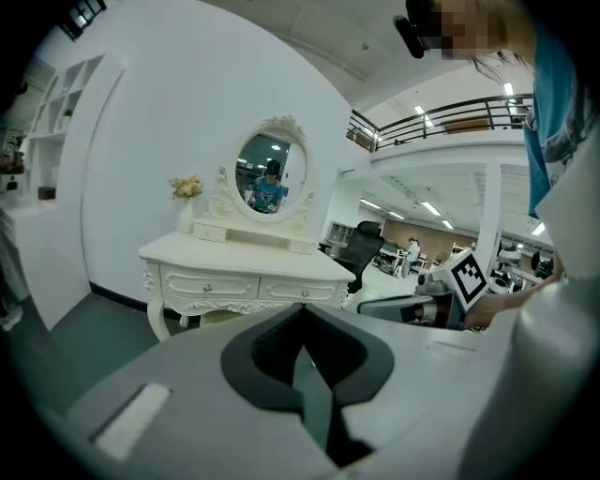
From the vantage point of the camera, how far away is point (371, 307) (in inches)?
6.30

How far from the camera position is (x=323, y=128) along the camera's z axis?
34.04 inches

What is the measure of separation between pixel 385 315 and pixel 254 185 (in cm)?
89.6

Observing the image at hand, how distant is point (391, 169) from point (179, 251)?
10.820 feet

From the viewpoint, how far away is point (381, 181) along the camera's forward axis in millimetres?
3301

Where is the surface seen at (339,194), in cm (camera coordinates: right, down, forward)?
(116.3, -134.0, 417.2)

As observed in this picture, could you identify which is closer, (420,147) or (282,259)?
(282,259)

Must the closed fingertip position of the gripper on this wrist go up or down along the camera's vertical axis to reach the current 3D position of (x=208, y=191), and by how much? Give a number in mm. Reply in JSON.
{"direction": "up", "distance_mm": 321}

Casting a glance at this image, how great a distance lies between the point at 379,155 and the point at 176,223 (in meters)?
3.556

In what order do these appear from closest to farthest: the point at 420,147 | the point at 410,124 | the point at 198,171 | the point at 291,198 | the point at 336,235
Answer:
the point at 198,171, the point at 291,198, the point at 420,147, the point at 410,124, the point at 336,235

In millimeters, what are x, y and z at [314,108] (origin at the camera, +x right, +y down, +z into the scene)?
(89, -927, 797)

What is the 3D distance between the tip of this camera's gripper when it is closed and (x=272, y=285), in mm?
508

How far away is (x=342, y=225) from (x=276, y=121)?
13.012 ft

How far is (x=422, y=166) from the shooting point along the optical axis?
5.873 feet

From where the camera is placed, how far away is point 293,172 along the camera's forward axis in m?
0.894

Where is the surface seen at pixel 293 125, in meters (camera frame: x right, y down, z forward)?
(-0.052, -0.716, 0.756)

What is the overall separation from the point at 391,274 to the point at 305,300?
5574 millimetres

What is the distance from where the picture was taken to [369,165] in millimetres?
2905

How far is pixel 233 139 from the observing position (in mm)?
684

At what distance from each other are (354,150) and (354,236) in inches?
85.41

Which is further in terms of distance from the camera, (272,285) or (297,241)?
(297,241)

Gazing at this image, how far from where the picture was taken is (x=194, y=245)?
1.820ft

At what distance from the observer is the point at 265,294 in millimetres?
580

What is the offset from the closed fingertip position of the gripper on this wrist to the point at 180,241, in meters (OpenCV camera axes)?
(-0.567, -0.037, 0.424)

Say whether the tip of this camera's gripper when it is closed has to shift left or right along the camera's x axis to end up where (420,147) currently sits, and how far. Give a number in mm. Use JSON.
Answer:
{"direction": "right", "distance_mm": 1967}

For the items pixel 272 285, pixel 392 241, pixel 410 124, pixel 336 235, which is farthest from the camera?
pixel 392 241
